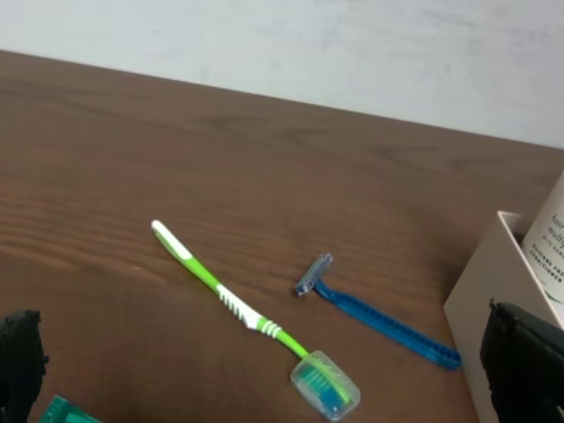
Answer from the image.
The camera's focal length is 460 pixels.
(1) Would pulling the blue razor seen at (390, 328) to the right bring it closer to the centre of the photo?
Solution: No
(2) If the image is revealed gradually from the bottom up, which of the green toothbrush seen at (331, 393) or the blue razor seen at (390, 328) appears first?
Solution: The green toothbrush
